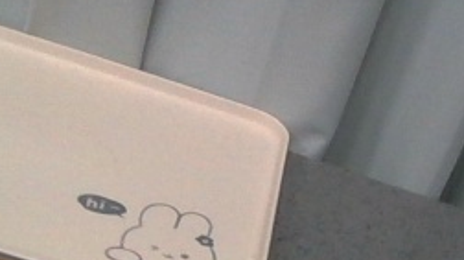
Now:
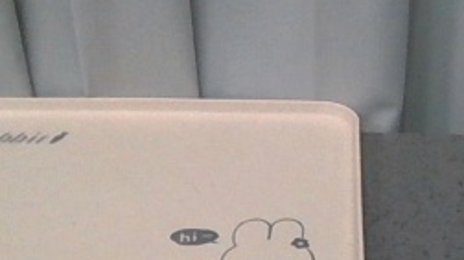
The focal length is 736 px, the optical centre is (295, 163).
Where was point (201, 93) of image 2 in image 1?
[143, 65]
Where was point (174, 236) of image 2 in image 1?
[81, 199]
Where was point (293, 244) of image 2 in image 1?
[198, 240]
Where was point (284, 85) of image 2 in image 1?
[226, 83]
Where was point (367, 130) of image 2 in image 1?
[294, 150]
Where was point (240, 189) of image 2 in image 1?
[157, 171]
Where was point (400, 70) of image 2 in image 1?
[341, 104]
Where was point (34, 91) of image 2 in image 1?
out of view
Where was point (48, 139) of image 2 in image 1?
out of view
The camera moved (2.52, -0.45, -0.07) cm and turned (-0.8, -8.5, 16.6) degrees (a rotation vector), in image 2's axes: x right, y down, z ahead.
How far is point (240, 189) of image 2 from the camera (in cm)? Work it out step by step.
Same point in image 1: (157, 171)
Lens distortion: small
Corrected for the turn = (157, 171) rotated by (0.8, 8.5, -16.6) degrees = (273, 184)
Disparity in x = 273 - 240 = 33 px
Pixels from centre = 273 - 295 = -22 px
Depth = (focal length * move right - pixels from centre * move ahead) / disparity = (736 * 2.52 - (-22) * (-0.07)) / 33 = (1854.72 - 1.54) / 33 = 1853.18 / 33 = 56.2 cm
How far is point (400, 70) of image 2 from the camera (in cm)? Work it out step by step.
Same point in image 1: (341, 104)
Lens distortion: small
Corrected for the turn = (341, 104) rotated by (0.8, 8.5, -16.6) degrees = (430, 66)
Disparity in x = 430 - 400 = 30 px
Pixels from centre = 430 - 295 = 135 px
Depth = (focal length * move right - pixels from centre * move ahead) / disparity = (736 * 2.52 - 135 * (-0.07)) / 30 = (1854.72 - (-9.45)) / 30 = 1864.17 / 30 = 62.1 cm
